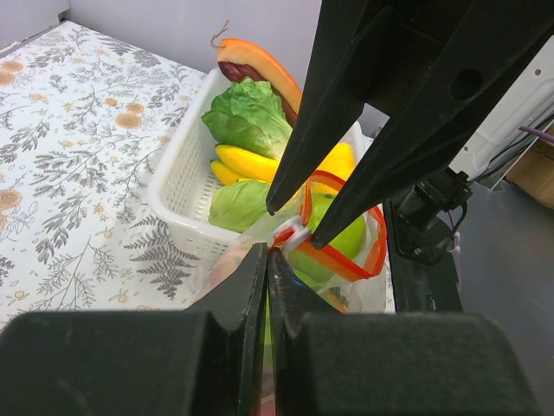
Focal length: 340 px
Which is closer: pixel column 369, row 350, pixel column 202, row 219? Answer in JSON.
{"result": "pixel column 369, row 350"}

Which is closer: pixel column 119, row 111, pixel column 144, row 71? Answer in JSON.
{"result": "pixel column 119, row 111"}

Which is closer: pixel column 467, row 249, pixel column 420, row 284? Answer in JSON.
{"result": "pixel column 420, row 284"}

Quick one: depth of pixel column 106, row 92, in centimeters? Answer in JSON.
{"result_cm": 59}

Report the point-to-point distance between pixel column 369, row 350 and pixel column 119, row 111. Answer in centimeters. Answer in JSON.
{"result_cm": 62}

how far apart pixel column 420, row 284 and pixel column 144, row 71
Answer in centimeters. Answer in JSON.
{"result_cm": 64}

